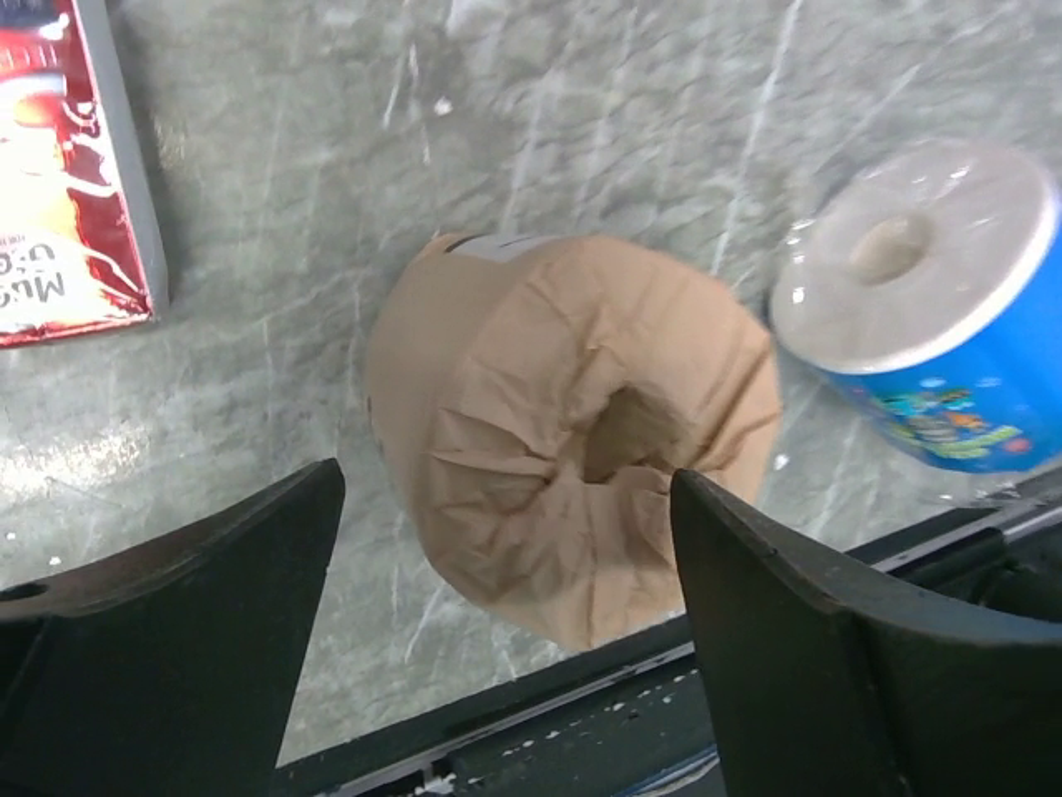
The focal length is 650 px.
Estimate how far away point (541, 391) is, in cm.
15.1
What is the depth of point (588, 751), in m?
0.34
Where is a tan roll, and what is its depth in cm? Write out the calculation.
Position in the image: (548, 374)
Edge pixels: (474, 601), (642, 247)
Apparent size = √((642 − 474)² + (601 − 247)²) = 392 px
Physical size ≈ 9.5 cm
Depth = focal length × physical size / apparent size = 650 × 9.5 / 392 = 15.8 cm
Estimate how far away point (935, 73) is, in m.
0.33
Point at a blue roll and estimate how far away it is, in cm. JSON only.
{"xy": [920, 291], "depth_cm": 24.5}
